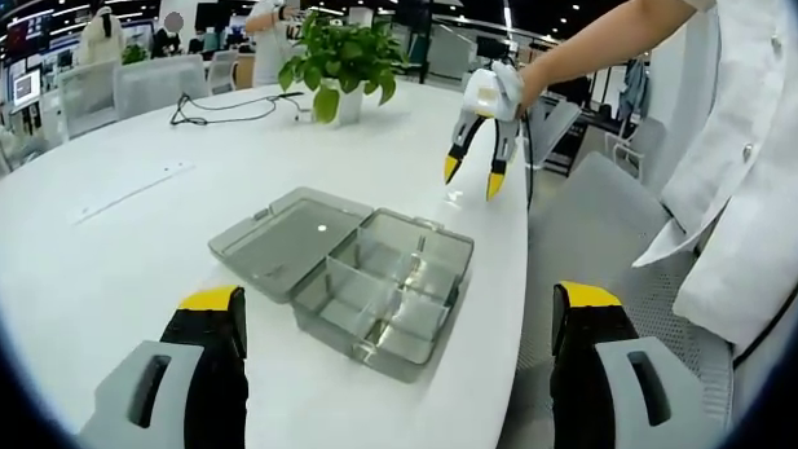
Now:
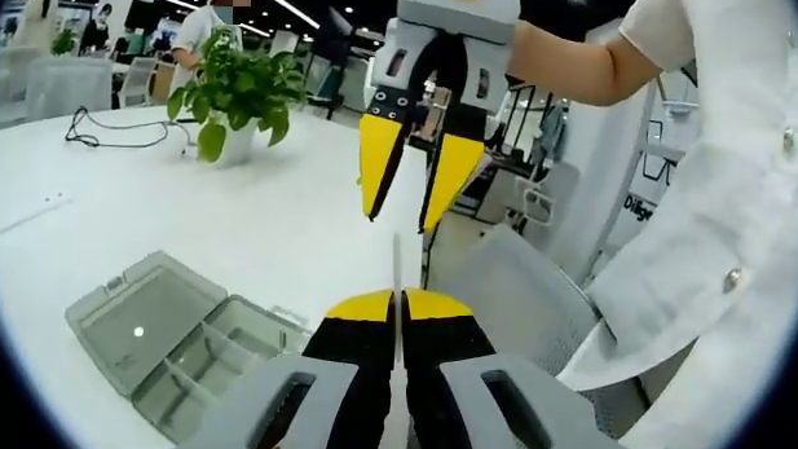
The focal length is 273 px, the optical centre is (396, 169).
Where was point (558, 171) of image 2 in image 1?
[644, 127]
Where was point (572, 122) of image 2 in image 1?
[654, 74]
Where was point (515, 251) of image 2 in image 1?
[603, 170]
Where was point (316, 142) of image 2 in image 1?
[418, 101]
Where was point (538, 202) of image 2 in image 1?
[628, 158]
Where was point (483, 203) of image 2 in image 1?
[575, 161]
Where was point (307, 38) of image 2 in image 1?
[382, 11]
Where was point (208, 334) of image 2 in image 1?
[361, 240]
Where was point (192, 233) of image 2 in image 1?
[324, 177]
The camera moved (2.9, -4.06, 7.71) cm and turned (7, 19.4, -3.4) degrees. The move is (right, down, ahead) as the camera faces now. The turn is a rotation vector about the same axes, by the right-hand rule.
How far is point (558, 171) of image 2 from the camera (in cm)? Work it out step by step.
In image 1: (644, 127)
Lens distortion: too large to triangulate
Estimated depth ≈ 237.2 cm
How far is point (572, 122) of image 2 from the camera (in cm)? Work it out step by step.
In image 1: (654, 74)
Lens distortion: too large to triangulate
Estimated depth ≈ 236.0 cm
